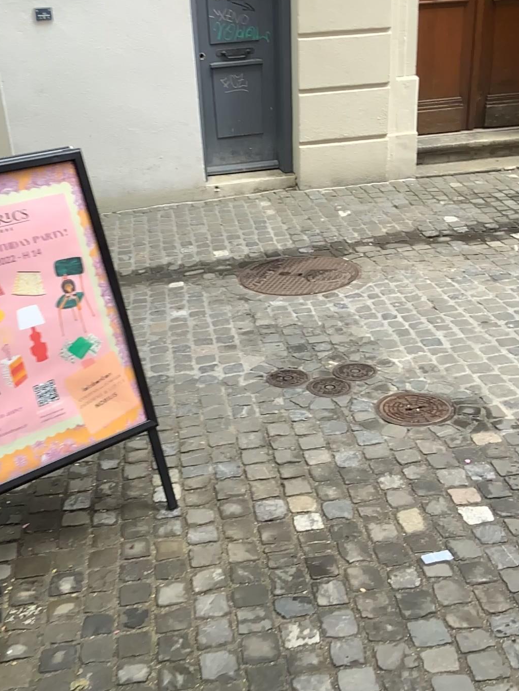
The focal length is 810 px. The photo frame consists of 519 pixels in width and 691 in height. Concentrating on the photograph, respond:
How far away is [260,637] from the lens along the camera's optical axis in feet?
6.80

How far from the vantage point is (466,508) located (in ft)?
8.22

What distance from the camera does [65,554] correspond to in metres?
2.44

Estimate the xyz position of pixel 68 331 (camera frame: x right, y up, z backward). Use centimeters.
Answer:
(-56, 4, -240)

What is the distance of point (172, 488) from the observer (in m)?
2.72

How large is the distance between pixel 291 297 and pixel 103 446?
6.85ft

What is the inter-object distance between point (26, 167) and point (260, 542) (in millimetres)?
1285

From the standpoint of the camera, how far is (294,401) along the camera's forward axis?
10.6 ft

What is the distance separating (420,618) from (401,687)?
23cm

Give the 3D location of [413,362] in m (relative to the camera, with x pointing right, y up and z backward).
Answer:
(0.66, -0.07, -3.50)

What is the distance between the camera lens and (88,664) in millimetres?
2016

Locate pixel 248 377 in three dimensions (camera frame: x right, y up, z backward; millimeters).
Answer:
(-46, -137, -3461)

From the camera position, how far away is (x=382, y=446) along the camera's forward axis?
2.88 metres

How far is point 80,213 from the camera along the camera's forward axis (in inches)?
95.3

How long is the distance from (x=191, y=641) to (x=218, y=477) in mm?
757

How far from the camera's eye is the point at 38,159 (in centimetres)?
236
